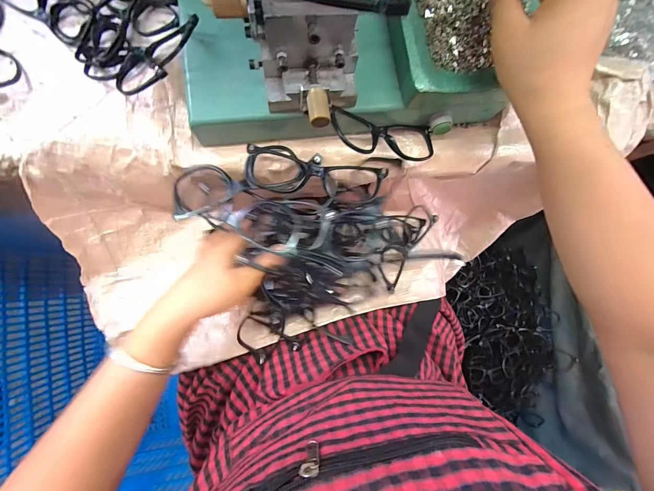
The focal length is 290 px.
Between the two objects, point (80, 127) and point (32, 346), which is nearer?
point (80, 127)

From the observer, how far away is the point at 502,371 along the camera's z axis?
83.5cm

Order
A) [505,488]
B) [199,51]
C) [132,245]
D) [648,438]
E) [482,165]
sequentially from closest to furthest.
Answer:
[505,488] < [648,438] < [199,51] < [482,165] < [132,245]

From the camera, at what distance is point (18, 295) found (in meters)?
0.747

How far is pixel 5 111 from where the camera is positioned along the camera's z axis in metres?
0.312

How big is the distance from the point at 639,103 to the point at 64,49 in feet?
2.215

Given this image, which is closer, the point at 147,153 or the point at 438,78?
the point at 438,78

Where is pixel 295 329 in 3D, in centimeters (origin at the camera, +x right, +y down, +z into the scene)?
(-3.8, 10.3, 35.8)

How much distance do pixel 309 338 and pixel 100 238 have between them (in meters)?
0.307

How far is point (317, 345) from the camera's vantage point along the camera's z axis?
0.341 metres

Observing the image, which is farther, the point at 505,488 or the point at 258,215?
the point at 258,215

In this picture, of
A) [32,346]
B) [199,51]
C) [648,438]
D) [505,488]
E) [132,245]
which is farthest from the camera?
[32,346]

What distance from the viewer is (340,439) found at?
19.1 cm

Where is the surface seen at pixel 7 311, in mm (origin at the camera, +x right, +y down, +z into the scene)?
(-781, 160, 714)

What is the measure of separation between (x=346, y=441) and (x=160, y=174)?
313mm

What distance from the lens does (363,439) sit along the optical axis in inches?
7.40

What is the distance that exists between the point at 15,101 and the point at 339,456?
0.462 metres

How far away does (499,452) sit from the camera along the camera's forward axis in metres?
0.173

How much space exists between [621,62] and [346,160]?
1.164 feet

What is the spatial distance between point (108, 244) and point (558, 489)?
1.642ft

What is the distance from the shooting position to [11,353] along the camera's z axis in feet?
2.366

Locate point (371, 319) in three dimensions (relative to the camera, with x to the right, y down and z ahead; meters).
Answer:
(0.056, 0.095, 0.374)

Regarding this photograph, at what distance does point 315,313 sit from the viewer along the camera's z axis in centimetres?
36.4
